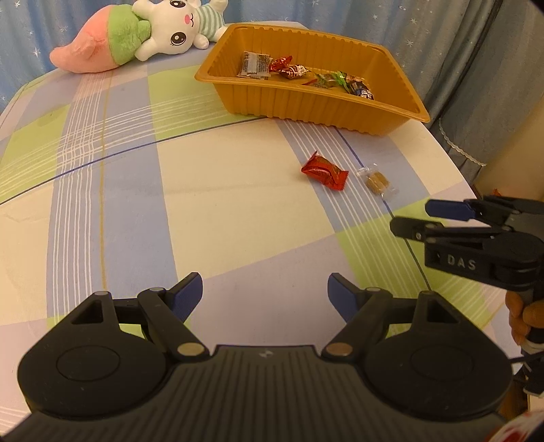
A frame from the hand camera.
> I'm trying to figure out the layout here. Is the fuzzy plush toy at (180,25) on the left or the right of the orange tray at (280,97) in the photo?
left
> if the fingers only open to 4 cm, is the red snack packet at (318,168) narrow enough for them? Return a boolean.
true
> Which way along the image's horizontal axis does the fuzzy plush toy need to go to meet the red snack packet? Reply with left or right.
right
> Measured from the fuzzy plush toy, is the red snack packet up or down in the camera frame?
down
> Which way, up or down in the image, would the fuzzy plush toy have to slide to end up at the orange tray at (280,97)?
down
